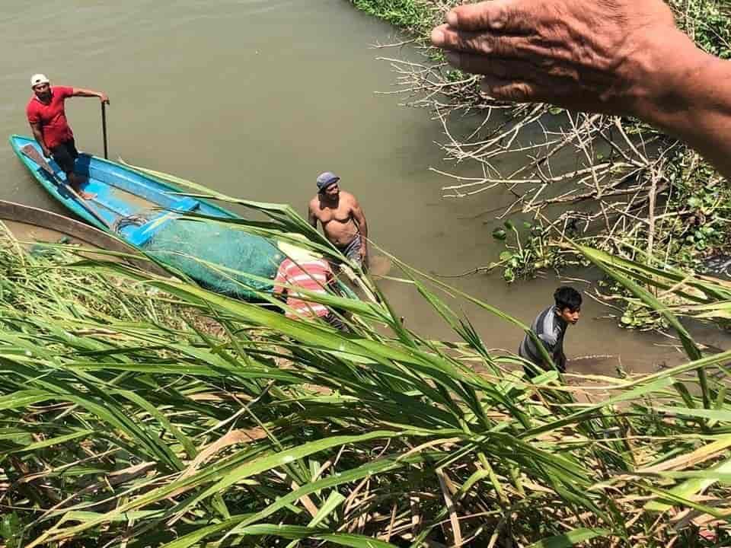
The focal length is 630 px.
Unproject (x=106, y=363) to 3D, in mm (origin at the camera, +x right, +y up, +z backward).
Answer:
(-588, -203, -1425)

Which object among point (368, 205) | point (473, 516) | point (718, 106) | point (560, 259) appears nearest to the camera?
point (718, 106)

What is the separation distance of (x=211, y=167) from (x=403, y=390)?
897 cm

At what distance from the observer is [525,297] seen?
7.08 m

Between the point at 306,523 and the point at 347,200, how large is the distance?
17.8 feet

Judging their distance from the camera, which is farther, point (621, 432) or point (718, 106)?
point (621, 432)

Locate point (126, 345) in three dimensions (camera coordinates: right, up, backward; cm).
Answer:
(-70, -21, -185)

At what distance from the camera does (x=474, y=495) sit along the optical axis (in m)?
1.62

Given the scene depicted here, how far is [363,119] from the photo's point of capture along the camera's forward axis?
409 inches

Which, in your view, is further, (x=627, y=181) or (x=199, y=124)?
(x=199, y=124)

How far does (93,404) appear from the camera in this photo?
1448 mm

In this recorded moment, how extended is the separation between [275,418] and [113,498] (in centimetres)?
42

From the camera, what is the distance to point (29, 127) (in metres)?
10.9

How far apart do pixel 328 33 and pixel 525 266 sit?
25.7 feet

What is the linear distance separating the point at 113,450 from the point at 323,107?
32.0 feet

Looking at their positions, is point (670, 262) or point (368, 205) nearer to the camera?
point (670, 262)

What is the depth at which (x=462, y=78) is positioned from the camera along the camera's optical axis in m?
8.62

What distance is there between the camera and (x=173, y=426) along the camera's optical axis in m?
1.48

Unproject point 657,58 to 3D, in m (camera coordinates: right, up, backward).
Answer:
(0.59, 0.44, -1.27)

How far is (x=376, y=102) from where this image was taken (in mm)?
10680

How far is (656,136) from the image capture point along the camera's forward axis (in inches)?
291

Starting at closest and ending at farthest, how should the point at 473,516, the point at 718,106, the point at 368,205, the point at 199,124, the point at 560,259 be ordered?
the point at 718,106, the point at 473,516, the point at 560,259, the point at 368,205, the point at 199,124

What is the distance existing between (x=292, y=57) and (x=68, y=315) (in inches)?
432
